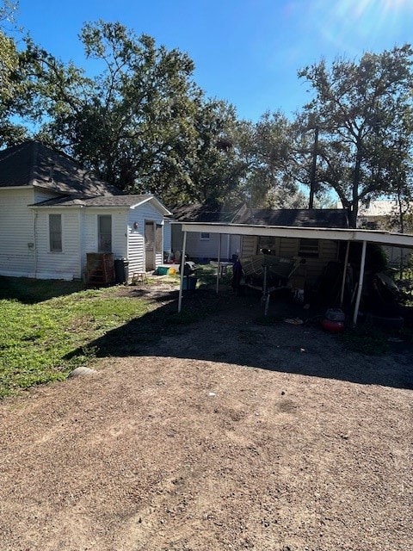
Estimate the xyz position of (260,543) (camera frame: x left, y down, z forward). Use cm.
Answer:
(-34, 169, 214)

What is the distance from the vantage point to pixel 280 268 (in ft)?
33.8

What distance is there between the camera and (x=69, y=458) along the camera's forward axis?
3.03 metres

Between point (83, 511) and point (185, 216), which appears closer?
point (83, 511)

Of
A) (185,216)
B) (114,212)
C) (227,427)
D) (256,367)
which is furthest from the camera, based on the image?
(185,216)

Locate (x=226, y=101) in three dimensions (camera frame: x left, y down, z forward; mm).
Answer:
(-1675, -14431, 28078)

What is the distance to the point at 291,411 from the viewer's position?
392 centimetres

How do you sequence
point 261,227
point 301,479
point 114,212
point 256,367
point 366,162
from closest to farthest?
point 301,479 → point 256,367 → point 261,227 → point 114,212 → point 366,162

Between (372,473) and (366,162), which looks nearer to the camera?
(372,473)

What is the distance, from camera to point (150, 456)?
3037 mm

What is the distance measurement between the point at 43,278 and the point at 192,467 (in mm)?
12303

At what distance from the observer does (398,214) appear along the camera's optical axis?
20562mm

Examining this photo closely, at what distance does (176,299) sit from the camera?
33.7 feet

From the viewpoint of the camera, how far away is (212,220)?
22.0m

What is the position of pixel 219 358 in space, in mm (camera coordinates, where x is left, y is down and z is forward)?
(-222, 1383, 5648)

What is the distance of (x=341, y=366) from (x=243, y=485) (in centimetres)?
331

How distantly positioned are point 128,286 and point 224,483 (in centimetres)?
1020

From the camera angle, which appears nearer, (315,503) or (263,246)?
(315,503)

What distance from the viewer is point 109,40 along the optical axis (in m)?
21.5

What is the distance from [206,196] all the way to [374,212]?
18464 millimetres

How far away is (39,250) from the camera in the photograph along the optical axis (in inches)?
527

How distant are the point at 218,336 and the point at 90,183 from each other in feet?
43.6

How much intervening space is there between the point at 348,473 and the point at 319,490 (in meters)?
0.38
